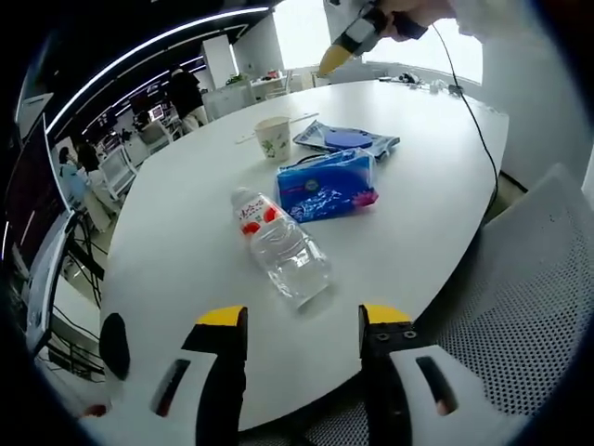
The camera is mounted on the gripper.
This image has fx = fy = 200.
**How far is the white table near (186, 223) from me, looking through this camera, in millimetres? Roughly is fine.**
305 millimeters

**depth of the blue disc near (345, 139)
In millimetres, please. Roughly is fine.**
390 millimeters

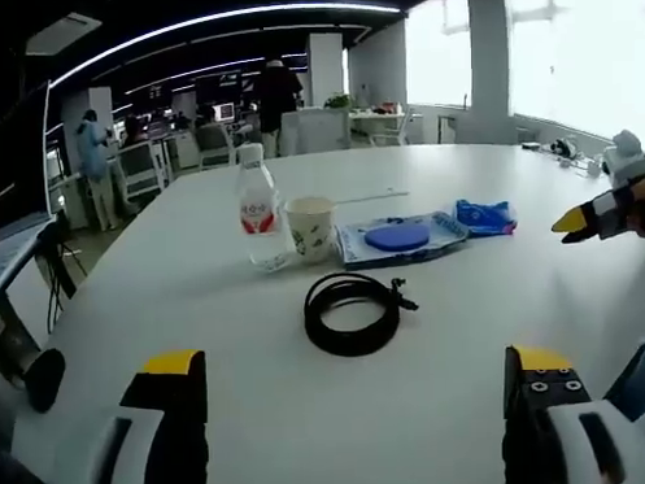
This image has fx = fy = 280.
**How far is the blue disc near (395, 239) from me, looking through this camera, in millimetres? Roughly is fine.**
416 millimeters

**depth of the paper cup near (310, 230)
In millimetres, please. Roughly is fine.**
371 millimeters

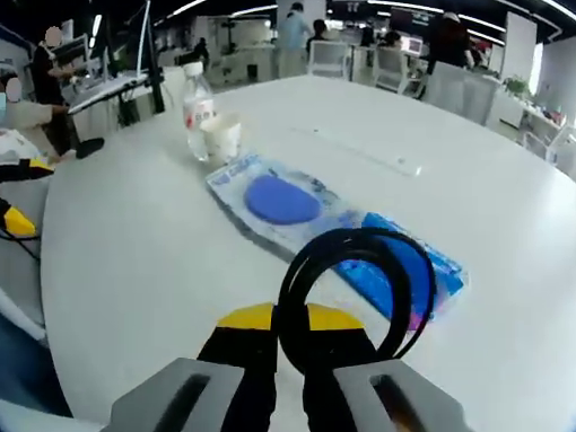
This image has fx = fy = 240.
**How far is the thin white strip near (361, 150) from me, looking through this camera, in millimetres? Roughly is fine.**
439 millimeters

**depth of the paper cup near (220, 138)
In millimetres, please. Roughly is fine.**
327 millimeters

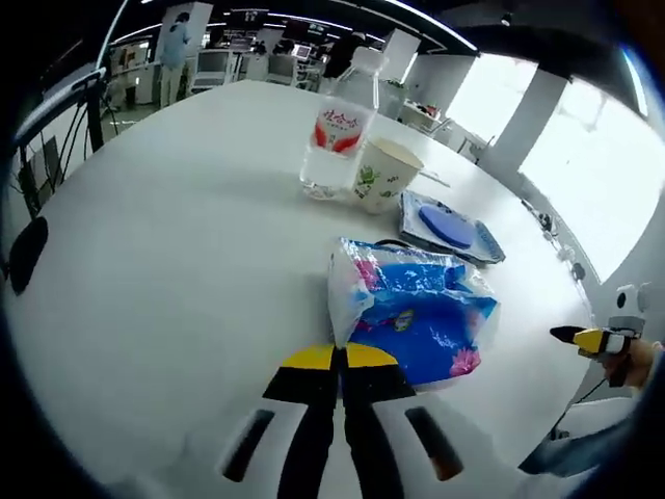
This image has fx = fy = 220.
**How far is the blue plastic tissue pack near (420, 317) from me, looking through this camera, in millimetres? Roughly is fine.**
137 millimeters

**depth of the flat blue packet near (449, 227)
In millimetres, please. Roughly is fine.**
306 millimeters

